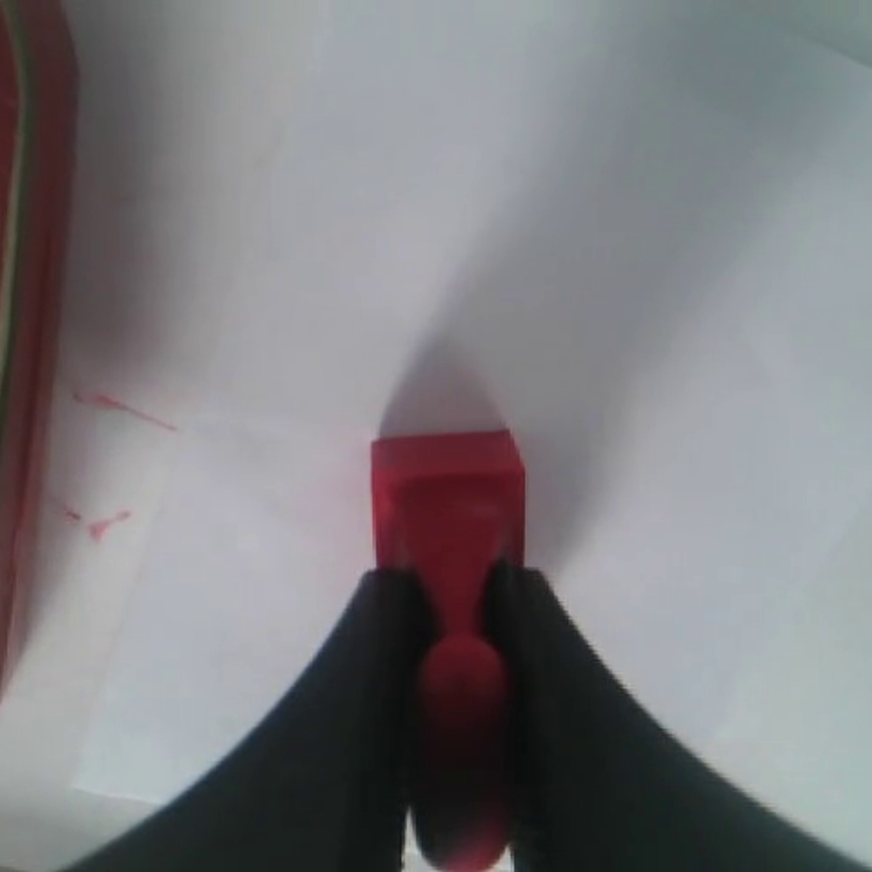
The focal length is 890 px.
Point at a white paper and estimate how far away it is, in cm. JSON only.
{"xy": [656, 237], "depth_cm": 11.7}
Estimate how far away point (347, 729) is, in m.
0.079
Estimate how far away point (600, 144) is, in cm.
11.2
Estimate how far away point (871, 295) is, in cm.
12.3
